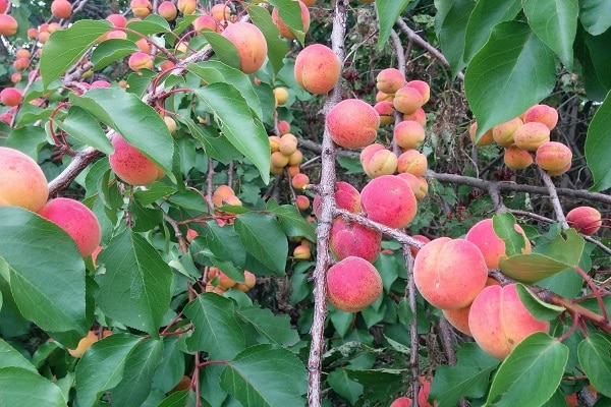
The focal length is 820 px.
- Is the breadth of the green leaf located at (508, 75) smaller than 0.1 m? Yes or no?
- yes
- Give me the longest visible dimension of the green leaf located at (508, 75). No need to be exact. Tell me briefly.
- It's about 0.07 m long.
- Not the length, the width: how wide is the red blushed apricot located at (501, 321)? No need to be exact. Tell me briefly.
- Around 0.04 m, I'd say.
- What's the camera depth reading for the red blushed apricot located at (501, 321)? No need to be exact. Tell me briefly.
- Approximately 0.46 m.
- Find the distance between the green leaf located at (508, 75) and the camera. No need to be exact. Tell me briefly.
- That's 0.51 m.
